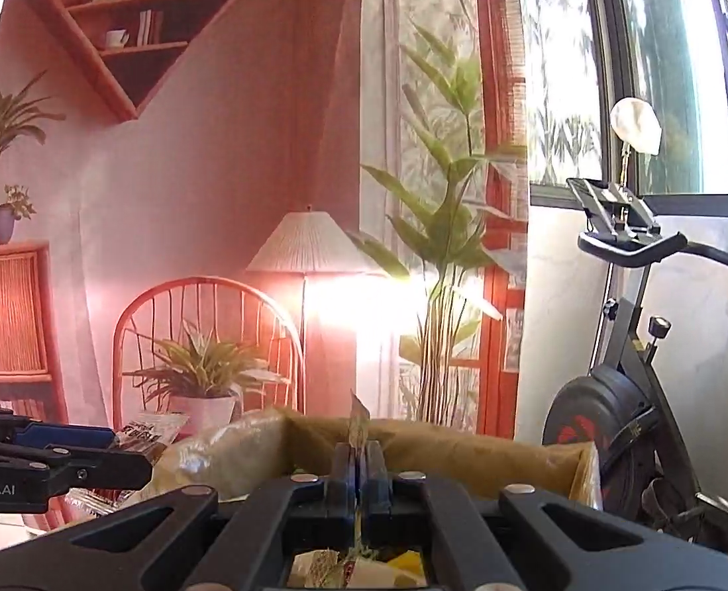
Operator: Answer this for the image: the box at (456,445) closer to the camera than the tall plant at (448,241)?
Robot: Yes.
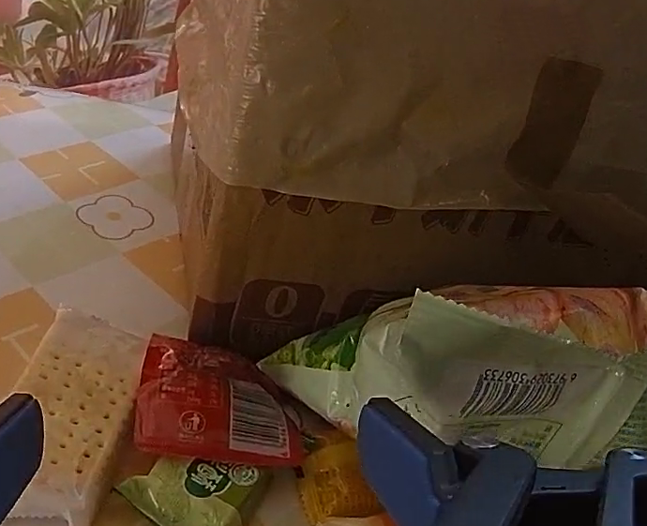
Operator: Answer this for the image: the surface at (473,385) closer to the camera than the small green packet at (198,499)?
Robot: Yes.
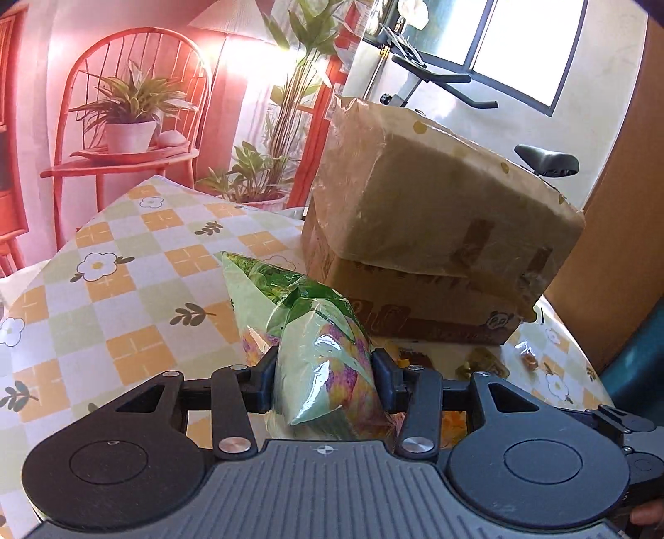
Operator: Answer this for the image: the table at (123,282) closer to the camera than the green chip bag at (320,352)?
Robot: No.
